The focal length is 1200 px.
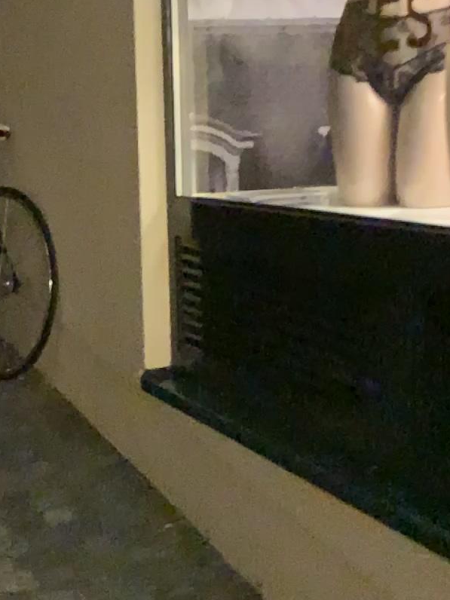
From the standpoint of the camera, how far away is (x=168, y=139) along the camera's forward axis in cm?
305

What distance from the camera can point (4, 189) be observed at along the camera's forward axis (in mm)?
4327

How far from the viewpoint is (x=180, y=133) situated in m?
3.06

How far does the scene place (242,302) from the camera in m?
2.77

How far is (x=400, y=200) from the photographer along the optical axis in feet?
8.89

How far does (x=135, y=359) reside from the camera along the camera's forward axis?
10.8 ft

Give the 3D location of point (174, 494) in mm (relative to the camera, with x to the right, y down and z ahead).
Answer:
(-129, 497, 3035)

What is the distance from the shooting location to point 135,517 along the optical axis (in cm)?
300

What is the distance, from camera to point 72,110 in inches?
138

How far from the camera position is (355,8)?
2.65 metres
